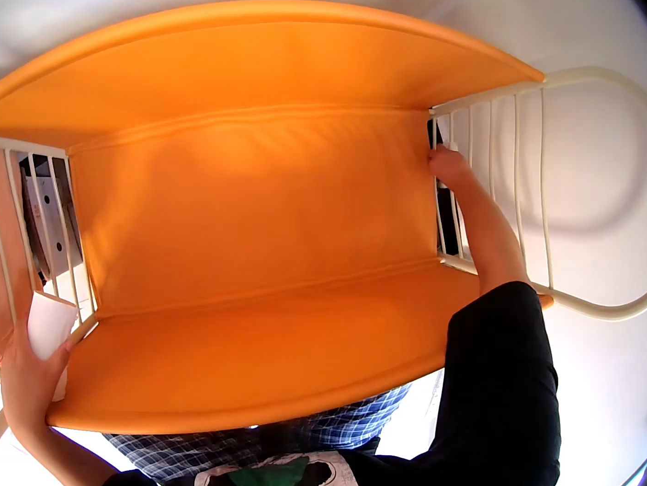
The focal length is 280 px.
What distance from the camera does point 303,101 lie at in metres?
0.469

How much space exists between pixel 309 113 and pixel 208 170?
209mm

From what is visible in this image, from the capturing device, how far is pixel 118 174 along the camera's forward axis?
38.1cm

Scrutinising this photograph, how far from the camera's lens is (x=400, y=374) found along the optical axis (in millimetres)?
255

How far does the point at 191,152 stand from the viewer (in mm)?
427

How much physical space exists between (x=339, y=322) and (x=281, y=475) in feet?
0.636

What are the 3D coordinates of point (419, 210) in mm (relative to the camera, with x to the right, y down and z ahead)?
(205, -69, 573)

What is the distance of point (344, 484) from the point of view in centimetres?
18.3

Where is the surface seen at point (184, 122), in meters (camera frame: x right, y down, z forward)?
(-0.235, -0.212, 0.413)

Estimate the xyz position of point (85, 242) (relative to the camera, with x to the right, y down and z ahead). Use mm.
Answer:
(-435, -3, 384)

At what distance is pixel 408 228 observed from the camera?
57.2 cm

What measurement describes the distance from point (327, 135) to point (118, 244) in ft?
1.429

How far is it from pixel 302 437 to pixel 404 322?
0.869 feet

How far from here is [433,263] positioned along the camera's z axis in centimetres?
60.0

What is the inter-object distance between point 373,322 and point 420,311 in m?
0.067

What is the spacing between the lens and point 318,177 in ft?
1.683

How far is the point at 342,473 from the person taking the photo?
20.1 cm

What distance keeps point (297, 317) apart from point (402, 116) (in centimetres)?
44.6
